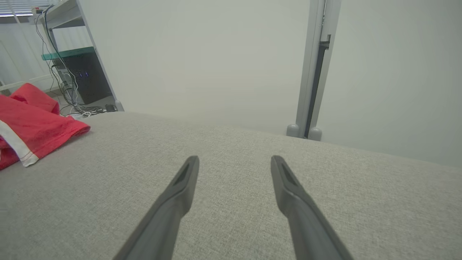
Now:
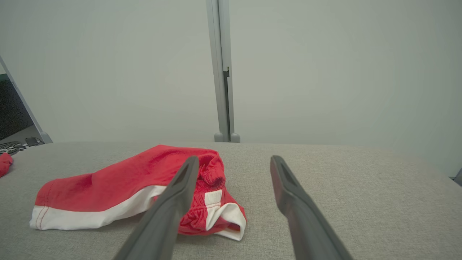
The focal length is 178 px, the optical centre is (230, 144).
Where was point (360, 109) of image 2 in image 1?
out of view
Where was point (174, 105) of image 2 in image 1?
[245, 84]
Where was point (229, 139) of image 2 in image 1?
[305, 134]
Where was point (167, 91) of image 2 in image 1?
[240, 66]
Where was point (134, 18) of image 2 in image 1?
out of view
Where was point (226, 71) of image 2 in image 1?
[326, 42]
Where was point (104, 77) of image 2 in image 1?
[175, 47]
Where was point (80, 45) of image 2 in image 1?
[156, 9]
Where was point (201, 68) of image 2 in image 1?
[290, 36]
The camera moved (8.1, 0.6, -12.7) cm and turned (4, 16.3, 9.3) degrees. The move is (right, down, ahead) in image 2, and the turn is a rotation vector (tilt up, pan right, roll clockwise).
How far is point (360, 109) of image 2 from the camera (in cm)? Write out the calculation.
Same point in image 1: out of view, so can't triangulate
Estimated depth ≈ 64.3 cm
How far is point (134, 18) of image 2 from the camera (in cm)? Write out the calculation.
Same point in image 1: out of view, so can't triangulate
Estimated depth ≈ 61.0 cm
